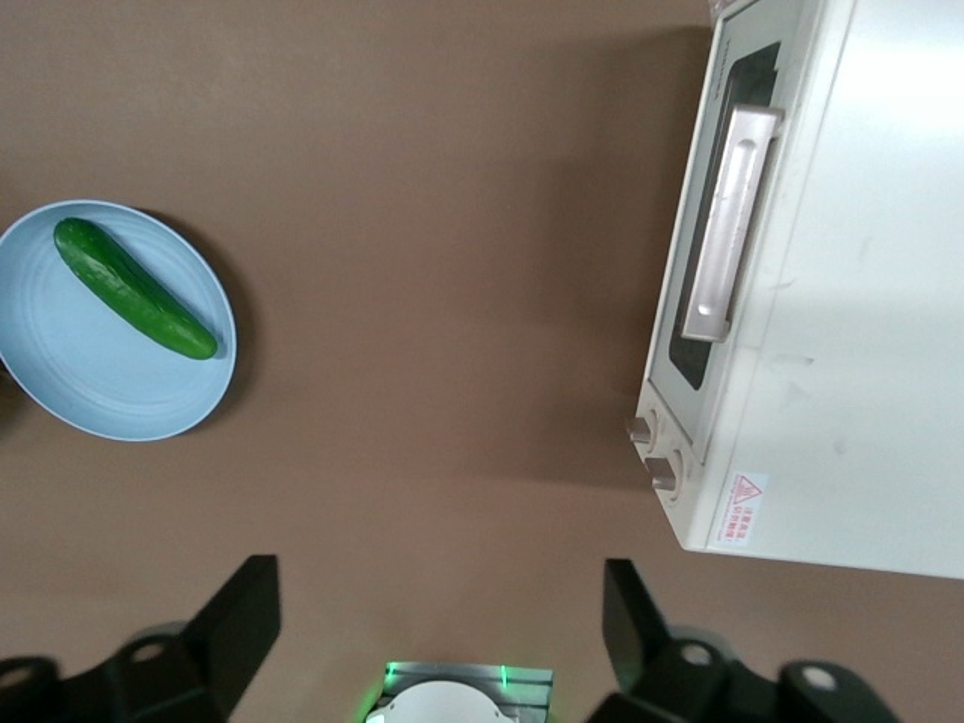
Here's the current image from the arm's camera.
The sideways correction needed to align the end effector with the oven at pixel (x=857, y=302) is 218 mm right.
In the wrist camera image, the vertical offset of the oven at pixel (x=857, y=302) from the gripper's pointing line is 65 mm up.
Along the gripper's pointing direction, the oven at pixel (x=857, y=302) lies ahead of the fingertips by 182 mm.
